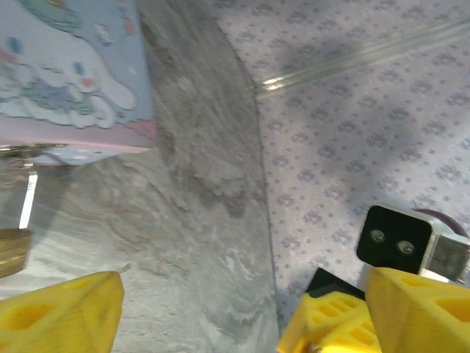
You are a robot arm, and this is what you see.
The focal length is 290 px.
Q1. Moving forward 4 cm along where it's aimed, does the hand stay short of the padlock at (11,252)?
A1. yes

Q2. By how much, and which way, is the padlock at (11,252) off to the side of the gripper?
A2. Roughly 13.6 cm to the left for the padlock at (11,252).

